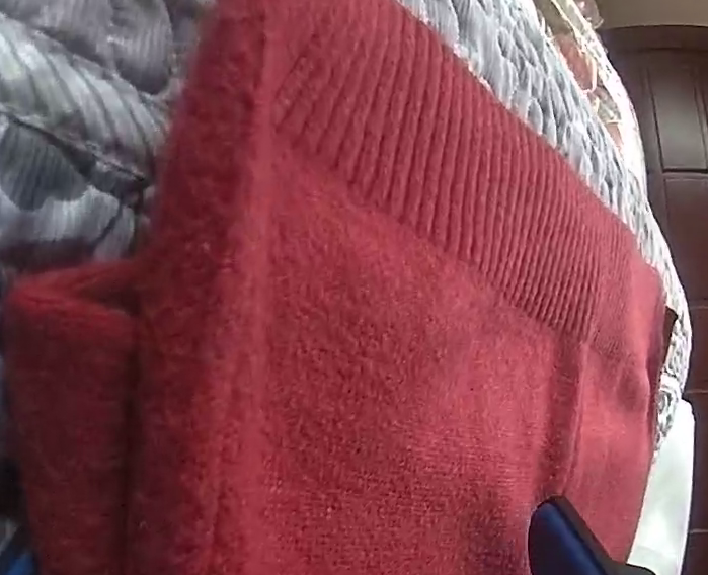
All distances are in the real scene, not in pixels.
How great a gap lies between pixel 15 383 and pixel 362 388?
83 millimetres

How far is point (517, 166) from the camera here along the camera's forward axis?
21.3 centimetres

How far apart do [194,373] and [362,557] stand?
81 millimetres

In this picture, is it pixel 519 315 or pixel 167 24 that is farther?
pixel 519 315

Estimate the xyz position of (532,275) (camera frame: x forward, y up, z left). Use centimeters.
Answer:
(22.7, 0.5, -6.7)

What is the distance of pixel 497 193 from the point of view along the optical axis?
0.201 m

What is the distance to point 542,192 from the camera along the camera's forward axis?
0.230 m

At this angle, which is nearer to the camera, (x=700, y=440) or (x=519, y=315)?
(x=519, y=315)

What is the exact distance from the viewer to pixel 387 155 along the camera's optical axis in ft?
0.509

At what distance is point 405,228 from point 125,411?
93 mm

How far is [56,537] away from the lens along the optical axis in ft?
0.287

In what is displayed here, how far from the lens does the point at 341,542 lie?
14.1cm

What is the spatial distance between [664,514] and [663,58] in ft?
4.174

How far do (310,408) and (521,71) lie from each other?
19.0 cm

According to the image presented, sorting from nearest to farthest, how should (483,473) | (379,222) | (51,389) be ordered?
(51,389) → (379,222) → (483,473)

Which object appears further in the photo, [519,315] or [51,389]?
[519,315]

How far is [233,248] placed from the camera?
100 millimetres

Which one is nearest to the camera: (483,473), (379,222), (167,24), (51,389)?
(51,389)

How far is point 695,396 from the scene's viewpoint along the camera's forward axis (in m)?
1.318

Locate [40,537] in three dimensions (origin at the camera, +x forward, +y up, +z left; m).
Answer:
(0.087, -0.041, 0.051)

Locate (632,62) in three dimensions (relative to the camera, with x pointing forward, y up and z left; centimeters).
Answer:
(154.1, 63.8, -78.6)

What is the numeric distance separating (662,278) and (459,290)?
0.377 meters

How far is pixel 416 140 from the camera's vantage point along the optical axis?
16.4cm
